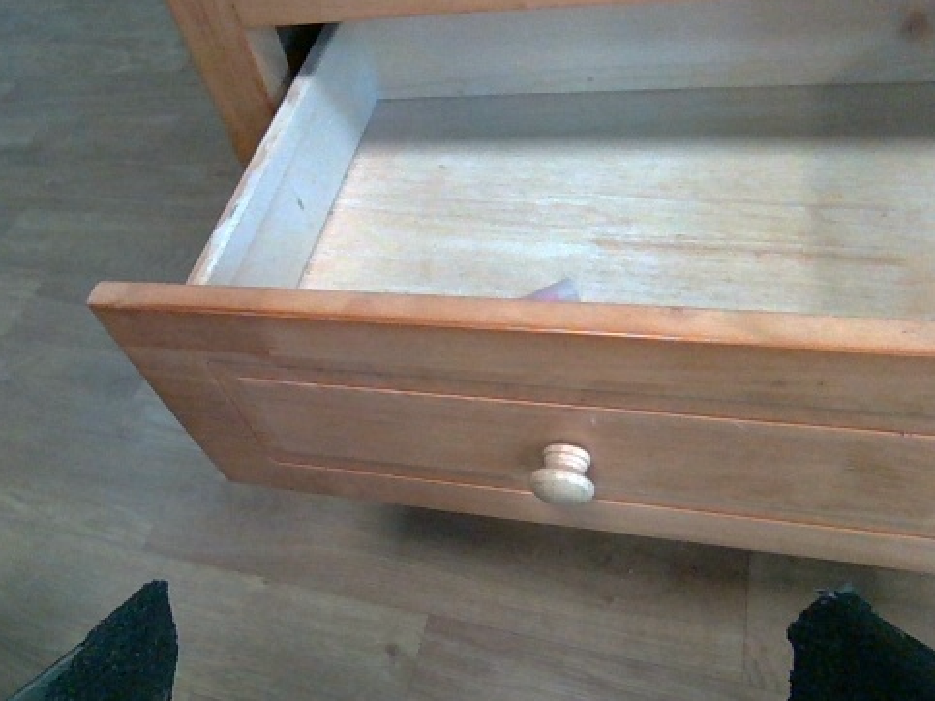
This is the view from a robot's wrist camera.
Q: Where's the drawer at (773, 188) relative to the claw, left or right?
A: Right
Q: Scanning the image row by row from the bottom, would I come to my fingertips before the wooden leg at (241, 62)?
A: Yes
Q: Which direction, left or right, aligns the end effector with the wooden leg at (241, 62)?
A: Left
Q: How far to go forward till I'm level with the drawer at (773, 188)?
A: Roughly 33.4 cm
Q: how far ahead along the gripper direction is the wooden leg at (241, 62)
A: Roughly 36.7 cm
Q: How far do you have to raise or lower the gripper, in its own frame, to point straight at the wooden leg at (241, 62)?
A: Up: 3.8 cm
